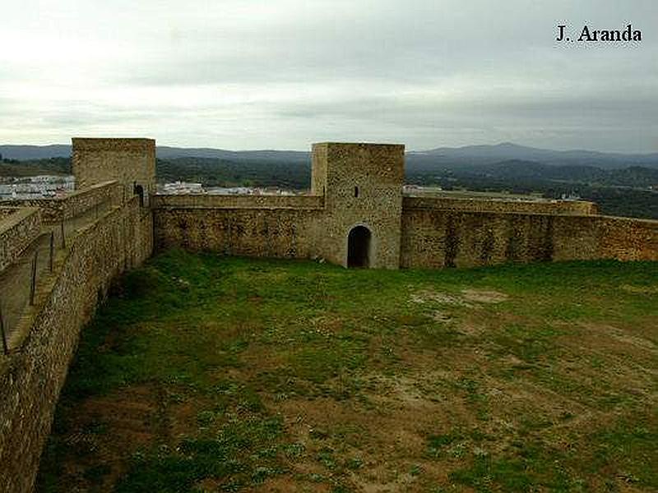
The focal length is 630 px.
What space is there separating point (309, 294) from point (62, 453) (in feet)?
34.4

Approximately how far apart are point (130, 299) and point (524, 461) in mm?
10986

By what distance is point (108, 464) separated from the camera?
26.6 feet

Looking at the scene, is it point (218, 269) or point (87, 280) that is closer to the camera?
point (87, 280)

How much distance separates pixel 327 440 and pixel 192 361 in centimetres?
398

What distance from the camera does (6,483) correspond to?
5.66 m

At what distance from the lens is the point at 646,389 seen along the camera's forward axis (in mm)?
11953

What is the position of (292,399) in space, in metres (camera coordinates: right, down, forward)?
(-0.62, 2.60, 10.65)

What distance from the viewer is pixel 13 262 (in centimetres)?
1029

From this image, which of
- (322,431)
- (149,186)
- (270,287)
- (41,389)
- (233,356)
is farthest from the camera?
(149,186)

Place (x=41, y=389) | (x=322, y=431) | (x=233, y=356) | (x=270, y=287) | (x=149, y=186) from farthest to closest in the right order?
(x=149, y=186) > (x=270, y=287) > (x=233, y=356) > (x=322, y=431) > (x=41, y=389)

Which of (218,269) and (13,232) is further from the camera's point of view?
(218,269)

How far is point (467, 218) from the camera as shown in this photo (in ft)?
82.6

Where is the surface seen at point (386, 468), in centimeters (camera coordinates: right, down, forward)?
(78, 301, 850)

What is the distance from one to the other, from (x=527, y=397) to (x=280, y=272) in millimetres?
11513

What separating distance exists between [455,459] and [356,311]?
7934 mm

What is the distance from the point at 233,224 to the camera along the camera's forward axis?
2397cm

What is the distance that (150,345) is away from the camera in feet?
42.2

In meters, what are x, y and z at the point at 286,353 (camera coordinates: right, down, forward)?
(-0.87, 2.21, 12.92)

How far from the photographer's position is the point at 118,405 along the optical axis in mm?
9836

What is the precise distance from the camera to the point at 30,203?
15.5m

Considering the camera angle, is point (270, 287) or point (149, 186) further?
point (149, 186)

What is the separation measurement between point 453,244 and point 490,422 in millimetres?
15691
